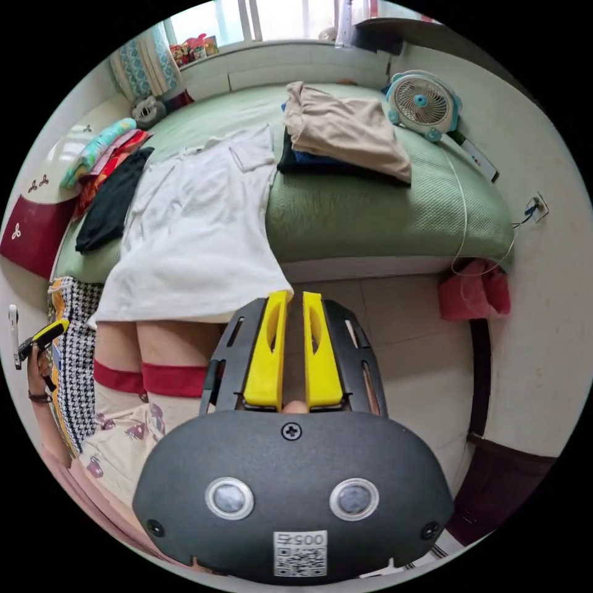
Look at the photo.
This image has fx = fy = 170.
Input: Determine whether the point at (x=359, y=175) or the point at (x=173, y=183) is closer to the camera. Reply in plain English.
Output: The point at (x=359, y=175).
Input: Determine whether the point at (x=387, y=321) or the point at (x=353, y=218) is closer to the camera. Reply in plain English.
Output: The point at (x=353, y=218).
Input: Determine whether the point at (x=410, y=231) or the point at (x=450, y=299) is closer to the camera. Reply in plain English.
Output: The point at (x=410, y=231).
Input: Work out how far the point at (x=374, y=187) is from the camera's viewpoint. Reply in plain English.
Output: 13.1 inches from the camera.
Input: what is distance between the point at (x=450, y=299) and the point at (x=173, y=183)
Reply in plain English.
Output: Roughly 51.2 inches in a straight line.
